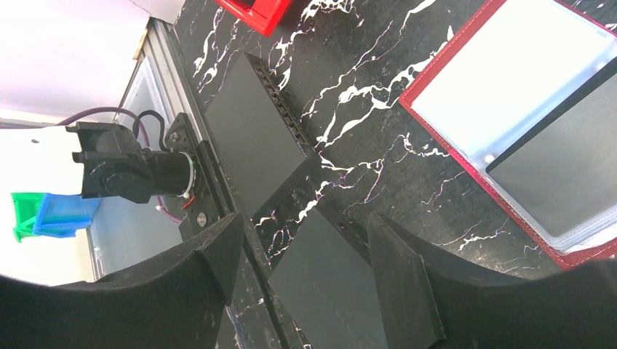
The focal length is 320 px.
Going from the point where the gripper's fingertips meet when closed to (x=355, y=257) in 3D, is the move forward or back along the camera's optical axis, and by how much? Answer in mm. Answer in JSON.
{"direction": "forward", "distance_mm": 99}

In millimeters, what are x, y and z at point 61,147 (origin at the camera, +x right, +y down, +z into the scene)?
(-259, -31, 326)

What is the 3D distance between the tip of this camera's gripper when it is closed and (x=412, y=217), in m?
0.126

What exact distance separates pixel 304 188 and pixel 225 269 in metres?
0.206

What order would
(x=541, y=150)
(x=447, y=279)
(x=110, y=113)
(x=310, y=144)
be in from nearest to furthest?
1. (x=447, y=279)
2. (x=541, y=150)
3. (x=310, y=144)
4. (x=110, y=113)

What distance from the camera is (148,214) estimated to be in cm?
57.5

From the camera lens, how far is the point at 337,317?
0.257 m

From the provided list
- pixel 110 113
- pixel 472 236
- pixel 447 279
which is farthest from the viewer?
pixel 110 113

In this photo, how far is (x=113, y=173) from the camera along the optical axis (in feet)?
1.151

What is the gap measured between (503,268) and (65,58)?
72.0 cm

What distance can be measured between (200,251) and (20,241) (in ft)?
3.140

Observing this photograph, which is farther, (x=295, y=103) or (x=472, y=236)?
(x=295, y=103)

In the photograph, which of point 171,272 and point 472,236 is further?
point 472,236

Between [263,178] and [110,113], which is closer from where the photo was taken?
[263,178]

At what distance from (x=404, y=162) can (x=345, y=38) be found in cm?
13.1

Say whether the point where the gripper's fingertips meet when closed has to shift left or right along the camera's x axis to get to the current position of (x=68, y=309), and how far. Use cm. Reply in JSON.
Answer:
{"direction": "left", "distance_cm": 3.3}

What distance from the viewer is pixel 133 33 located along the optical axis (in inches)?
22.68

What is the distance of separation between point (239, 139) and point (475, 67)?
0.781 ft

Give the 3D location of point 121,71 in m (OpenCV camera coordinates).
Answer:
(-0.377, -0.213, 0.627)

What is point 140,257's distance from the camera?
59.4 cm

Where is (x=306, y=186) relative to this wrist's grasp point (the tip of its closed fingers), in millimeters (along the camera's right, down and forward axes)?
(-1, -10, 169)

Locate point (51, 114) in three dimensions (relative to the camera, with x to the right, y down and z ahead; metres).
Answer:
(-0.526, -0.129, 0.636)

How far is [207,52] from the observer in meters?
0.450

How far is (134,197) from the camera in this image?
38.3 centimetres

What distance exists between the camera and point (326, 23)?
1.003 ft

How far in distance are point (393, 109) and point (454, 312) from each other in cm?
21.5

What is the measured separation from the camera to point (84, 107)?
25.79 inches
